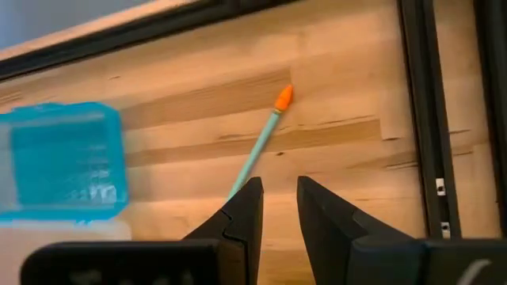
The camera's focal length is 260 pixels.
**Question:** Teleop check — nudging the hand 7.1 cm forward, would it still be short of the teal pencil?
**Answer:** Yep

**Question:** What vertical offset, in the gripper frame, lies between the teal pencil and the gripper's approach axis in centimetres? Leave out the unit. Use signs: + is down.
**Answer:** -0.6

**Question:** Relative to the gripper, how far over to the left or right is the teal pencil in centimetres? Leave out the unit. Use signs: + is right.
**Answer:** 1.5

